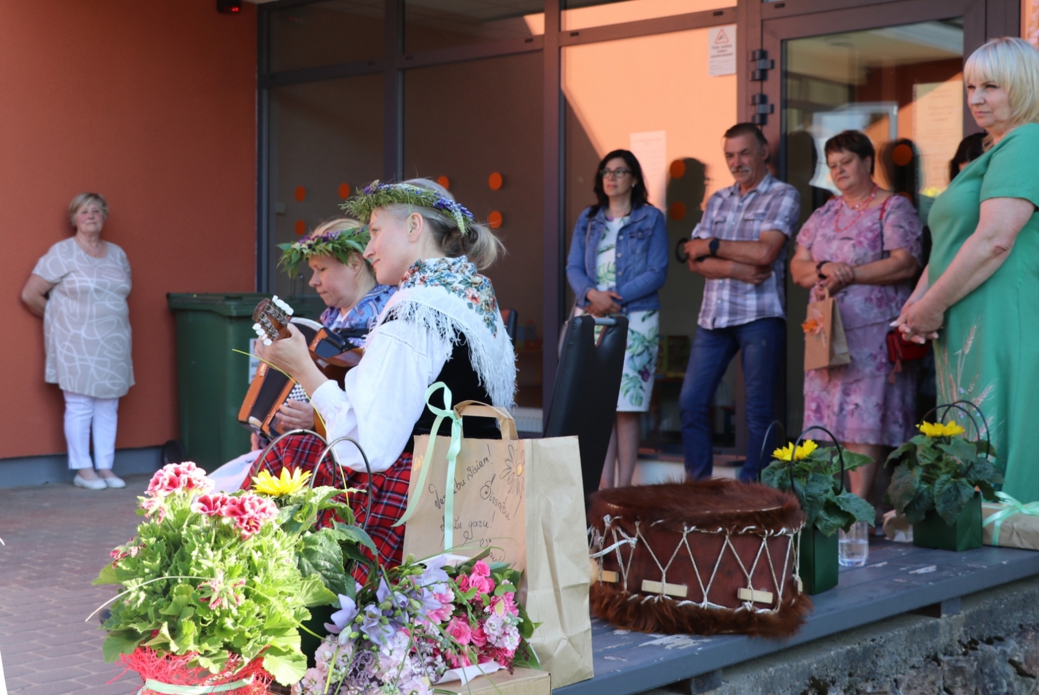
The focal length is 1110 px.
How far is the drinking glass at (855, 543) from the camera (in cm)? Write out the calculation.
Endpoints: (856, 521), (856, 566)
True span ≈ 14.2 cm
Span in pixels = 566 - 521 = 45 px
Depth = focal length × true span / span in pixels = 1110 × 14.2 / 45 = 350.3 cm
